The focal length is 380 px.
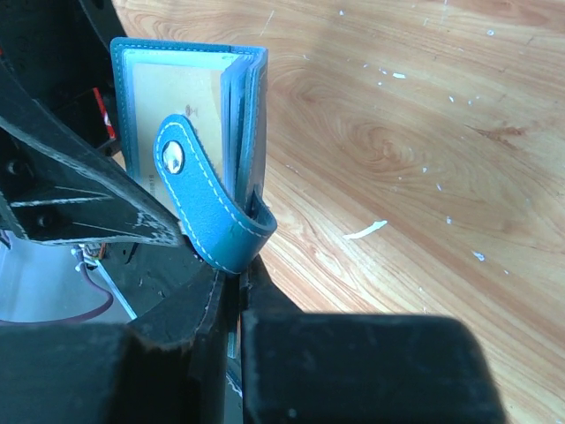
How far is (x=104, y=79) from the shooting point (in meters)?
0.191

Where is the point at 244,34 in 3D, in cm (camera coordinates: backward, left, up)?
(-33.8, 3.5, 16.0)

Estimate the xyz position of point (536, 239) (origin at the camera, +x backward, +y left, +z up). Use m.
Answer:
(-0.215, -0.137, -0.015)

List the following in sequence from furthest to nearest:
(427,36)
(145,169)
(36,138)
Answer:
1. (427,36)
2. (145,169)
3. (36,138)

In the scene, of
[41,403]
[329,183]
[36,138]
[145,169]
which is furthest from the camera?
[329,183]

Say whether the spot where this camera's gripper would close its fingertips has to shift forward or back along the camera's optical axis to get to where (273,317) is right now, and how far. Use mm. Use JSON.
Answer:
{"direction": "back", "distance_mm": 114}

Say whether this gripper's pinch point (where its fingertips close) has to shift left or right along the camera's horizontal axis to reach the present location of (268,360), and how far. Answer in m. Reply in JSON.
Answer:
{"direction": "right", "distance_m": 0.017}

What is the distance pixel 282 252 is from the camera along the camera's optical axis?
31.2 centimetres

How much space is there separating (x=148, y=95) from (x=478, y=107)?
0.616 feet

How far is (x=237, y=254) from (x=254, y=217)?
0.019 metres

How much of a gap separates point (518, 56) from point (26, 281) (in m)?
0.736

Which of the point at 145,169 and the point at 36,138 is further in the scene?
the point at 145,169

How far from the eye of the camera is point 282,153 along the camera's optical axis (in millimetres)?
313

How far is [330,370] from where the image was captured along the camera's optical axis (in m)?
0.031

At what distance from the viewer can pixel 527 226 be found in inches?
8.56

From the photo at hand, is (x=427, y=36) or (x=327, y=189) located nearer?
(x=427, y=36)

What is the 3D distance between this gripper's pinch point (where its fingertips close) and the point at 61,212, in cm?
9.6

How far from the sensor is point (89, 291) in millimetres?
493

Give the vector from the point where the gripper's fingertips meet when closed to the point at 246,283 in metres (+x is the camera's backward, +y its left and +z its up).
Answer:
(0.046, -0.008, -0.002)

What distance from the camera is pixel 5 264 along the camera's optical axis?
0.686m

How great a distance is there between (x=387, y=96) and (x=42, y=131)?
21.0 centimetres

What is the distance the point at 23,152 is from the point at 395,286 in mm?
228

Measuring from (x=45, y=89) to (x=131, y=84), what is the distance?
0.043 meters

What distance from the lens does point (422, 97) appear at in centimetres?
25.0

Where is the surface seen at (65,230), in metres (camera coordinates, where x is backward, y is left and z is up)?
(-0.177, 0.106, -0.009)

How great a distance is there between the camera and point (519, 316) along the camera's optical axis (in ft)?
0.720

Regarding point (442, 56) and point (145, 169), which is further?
point (442, 56)
